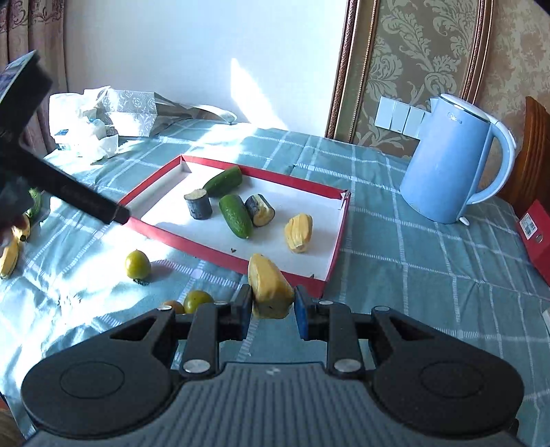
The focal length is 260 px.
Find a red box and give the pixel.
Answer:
(536, 237)

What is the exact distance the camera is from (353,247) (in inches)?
14.16

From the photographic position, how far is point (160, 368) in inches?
2.05

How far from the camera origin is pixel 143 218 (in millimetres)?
361

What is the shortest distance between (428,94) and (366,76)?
0.186 metres

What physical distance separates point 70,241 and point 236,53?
708 mm

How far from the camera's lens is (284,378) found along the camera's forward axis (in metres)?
0.053

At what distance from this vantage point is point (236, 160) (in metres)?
0.513

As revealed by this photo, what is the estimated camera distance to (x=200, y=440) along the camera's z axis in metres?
0.033

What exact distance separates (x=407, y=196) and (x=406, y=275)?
0.677 feet

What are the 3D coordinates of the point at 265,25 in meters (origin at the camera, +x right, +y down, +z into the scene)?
(-0.022, -0.604, 0.587)

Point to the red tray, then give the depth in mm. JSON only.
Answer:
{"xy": [220, 254], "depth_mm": 290}

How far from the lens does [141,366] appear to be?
51 mm

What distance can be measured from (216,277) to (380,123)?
24.02 inches

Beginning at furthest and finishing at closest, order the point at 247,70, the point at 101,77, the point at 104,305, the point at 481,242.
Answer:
the point at 101,77 → the point at 247,70 → the point at 481,242 → the point at 104,305

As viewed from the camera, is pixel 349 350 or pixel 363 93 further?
pixel 363 93

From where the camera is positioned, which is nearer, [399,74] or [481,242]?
[481,242]

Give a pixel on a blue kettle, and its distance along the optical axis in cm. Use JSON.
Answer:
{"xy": [447, 165], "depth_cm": 37.8}

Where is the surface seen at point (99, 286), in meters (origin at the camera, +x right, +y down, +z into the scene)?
(-0.219, 0.073, 0.266)

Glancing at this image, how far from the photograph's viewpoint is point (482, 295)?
0.982ft
